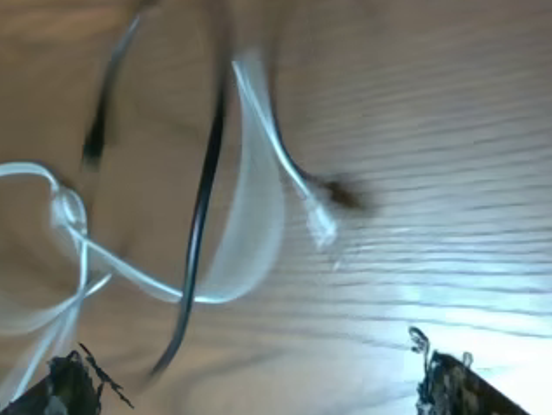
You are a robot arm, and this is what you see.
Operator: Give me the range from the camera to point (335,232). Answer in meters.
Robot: Looks like 0.260 m.
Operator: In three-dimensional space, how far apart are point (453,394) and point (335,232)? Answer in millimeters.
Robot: Around 184 mm, point to point.
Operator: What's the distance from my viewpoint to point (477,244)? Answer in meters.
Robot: About 0.235 m.
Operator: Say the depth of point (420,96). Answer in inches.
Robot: It's roughly 8.9 in from the lens.
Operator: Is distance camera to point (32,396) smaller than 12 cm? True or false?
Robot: true
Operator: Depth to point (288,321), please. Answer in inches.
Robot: 11.3 in or so.
